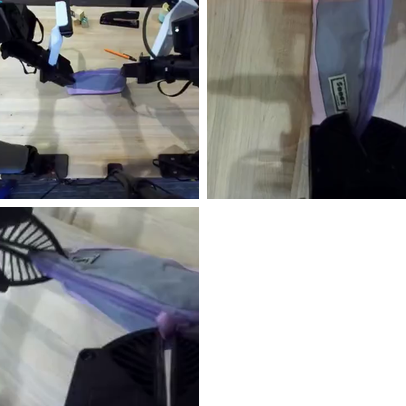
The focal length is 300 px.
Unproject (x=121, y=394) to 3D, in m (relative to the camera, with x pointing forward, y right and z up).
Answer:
(0.126, 0.009, -0.036)

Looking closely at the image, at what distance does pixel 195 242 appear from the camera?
0.978 feet

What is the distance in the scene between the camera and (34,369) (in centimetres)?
43.1

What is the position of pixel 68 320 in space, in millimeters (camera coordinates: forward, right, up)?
(399, -37, -18)

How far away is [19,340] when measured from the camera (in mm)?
453

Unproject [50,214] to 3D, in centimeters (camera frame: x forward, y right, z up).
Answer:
(43.3, -6.4, 12.5)

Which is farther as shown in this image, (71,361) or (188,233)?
(71,361)

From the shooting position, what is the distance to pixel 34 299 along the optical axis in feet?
1.448

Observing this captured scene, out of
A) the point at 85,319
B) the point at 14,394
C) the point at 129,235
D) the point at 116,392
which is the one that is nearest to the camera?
the point at 116,392

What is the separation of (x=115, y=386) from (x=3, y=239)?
0.226 m

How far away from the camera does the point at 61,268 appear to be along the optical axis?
270 millimetres

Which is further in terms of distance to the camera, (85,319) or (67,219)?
(67,219)

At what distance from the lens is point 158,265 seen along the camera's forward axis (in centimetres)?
26.6

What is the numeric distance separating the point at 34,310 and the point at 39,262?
0.157 meters

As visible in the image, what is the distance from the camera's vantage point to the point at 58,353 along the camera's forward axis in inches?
16.00

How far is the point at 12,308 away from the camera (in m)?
0.467

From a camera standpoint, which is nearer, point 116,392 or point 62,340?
point 116,392

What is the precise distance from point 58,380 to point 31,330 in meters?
0.081

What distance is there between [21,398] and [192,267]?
29.7cm

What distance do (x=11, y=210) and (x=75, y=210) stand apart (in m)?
0.125

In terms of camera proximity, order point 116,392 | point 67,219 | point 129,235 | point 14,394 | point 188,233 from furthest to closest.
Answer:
point 14,394
point 67,219
point 129,235
point 188,233
point 116,392

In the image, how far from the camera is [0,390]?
0.470 meters

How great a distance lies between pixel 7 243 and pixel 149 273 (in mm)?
145
